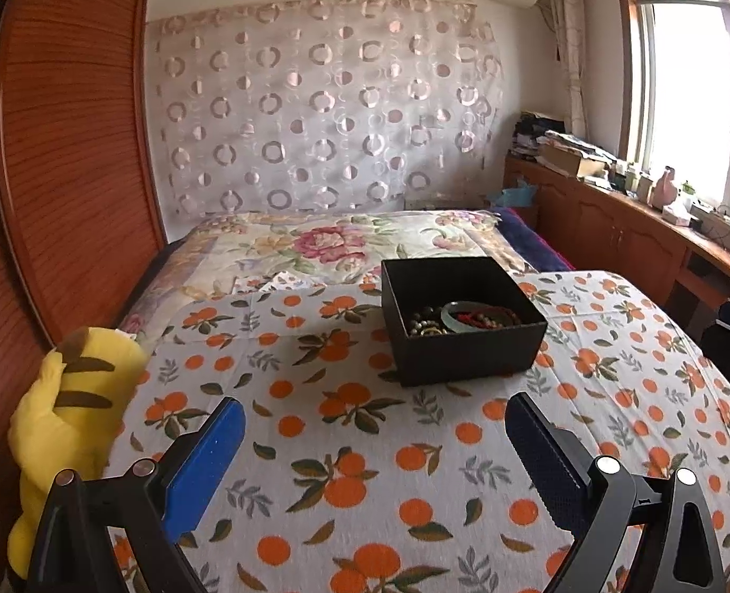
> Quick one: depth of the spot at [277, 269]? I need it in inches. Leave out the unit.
40.2
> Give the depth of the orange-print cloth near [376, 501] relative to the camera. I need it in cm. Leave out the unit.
18.0
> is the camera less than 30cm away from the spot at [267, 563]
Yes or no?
Yes
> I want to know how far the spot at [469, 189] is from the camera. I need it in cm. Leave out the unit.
213.3
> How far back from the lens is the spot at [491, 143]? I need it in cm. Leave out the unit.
198.6
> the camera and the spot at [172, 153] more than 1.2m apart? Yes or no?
Yes
